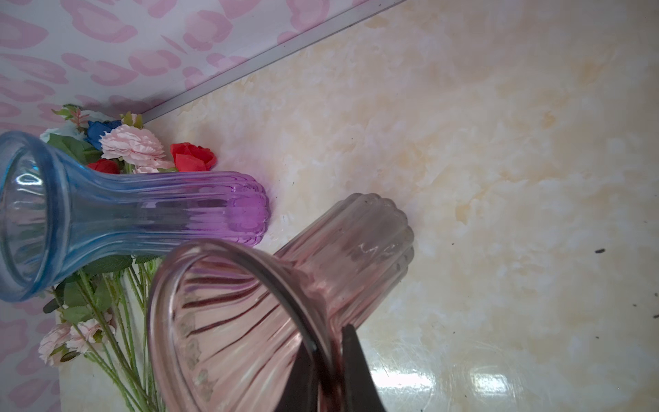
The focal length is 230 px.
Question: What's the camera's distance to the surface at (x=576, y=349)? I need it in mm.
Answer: 215

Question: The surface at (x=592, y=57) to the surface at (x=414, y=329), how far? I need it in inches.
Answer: 12.0

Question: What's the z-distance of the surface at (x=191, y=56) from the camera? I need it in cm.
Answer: 35.0

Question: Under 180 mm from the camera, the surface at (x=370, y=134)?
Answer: No

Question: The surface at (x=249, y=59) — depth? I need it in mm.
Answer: 359

